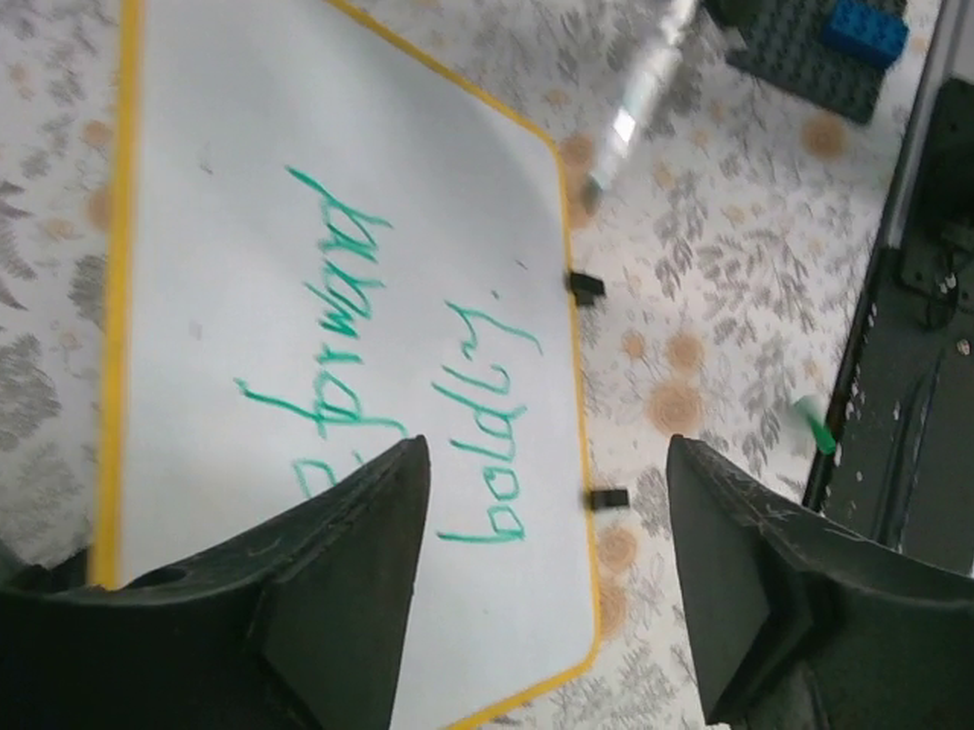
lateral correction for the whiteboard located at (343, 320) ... left
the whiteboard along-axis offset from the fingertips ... 11.9 centimetres
